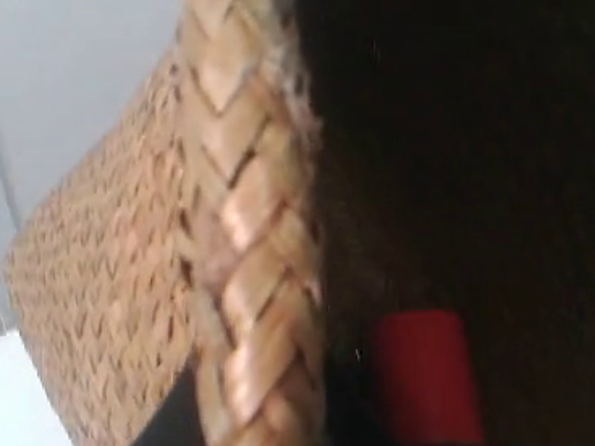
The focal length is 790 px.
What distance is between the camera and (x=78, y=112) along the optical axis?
71.9 cm

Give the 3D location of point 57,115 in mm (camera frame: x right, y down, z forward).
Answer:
(-219, -98, 711)

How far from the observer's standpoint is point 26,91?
0.689 metres

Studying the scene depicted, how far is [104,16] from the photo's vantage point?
27.29 inches

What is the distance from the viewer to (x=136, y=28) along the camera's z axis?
71.1 centimetres

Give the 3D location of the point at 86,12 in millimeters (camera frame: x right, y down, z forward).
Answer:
(-185, -185, 683)

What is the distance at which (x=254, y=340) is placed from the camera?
0.076 metres

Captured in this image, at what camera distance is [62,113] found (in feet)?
2.338

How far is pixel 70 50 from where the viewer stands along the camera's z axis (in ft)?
2.268

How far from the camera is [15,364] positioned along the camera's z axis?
685mm

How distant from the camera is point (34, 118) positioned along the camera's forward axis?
703mm

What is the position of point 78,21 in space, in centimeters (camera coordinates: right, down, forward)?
(-19.2, -17.6, 68.4)
